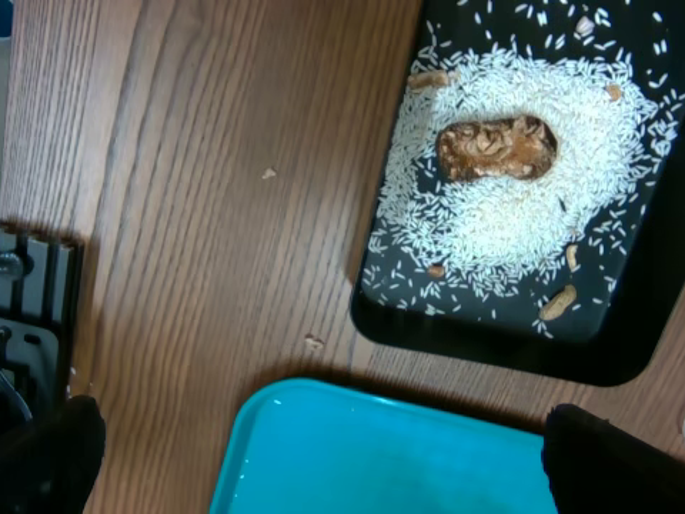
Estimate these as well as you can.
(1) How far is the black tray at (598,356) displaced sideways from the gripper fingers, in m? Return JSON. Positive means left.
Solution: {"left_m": -0.182}
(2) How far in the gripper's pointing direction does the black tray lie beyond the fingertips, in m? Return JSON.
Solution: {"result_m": 0.176}
